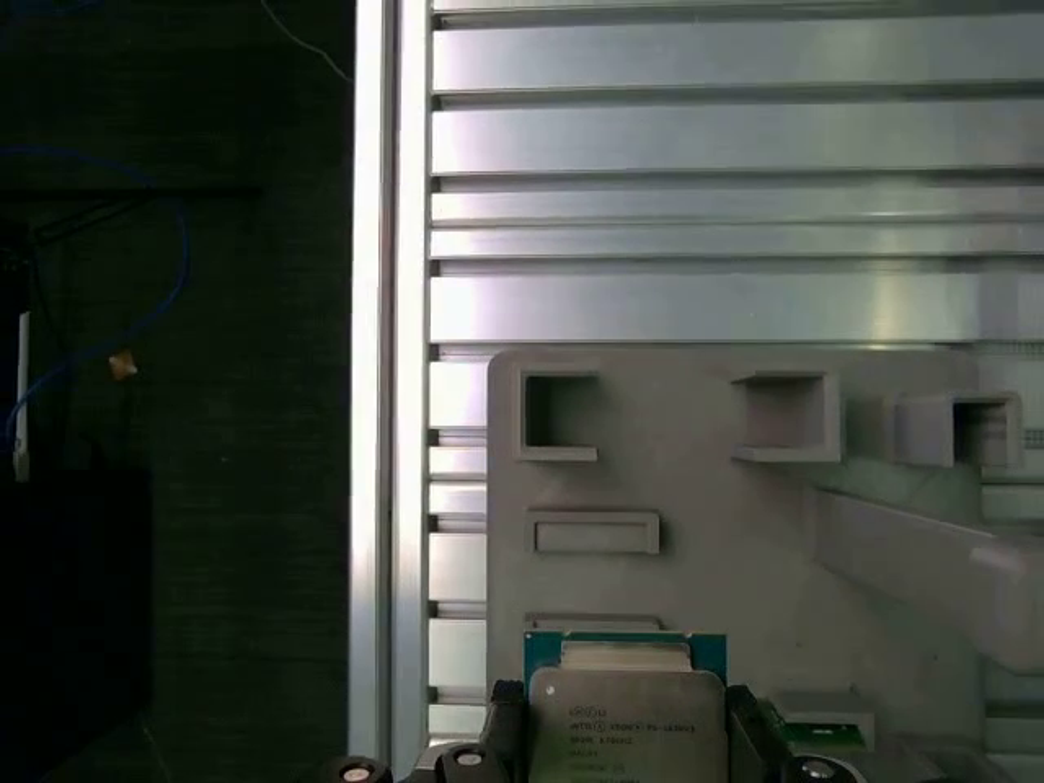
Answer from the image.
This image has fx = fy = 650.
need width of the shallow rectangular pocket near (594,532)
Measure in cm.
1.8
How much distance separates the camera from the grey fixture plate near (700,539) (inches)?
11.2
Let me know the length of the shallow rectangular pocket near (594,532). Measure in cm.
5.6
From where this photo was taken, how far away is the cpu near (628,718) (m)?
0.116
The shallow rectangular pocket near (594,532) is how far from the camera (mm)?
278
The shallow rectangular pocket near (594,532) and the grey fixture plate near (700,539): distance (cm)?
4.8
